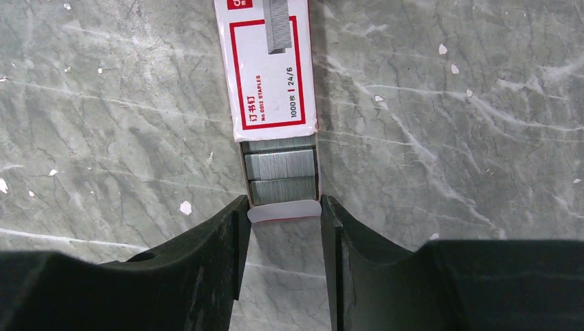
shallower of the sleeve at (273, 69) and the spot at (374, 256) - the spot at (374, 256)
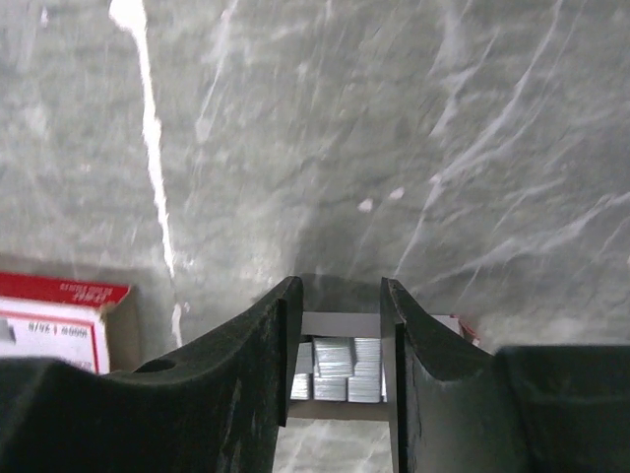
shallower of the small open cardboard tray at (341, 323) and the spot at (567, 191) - the spot at (567, 191)
